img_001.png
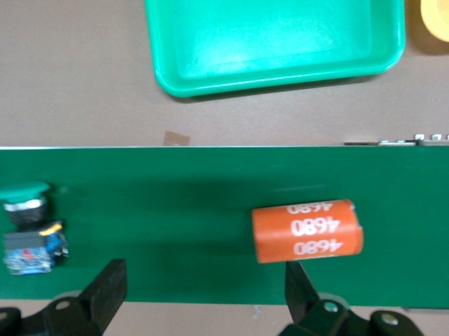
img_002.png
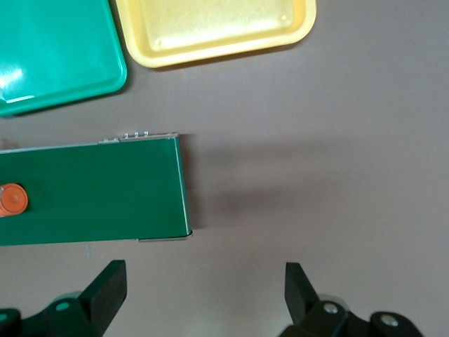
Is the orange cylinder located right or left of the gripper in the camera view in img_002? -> left
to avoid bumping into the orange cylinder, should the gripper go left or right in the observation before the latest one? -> left
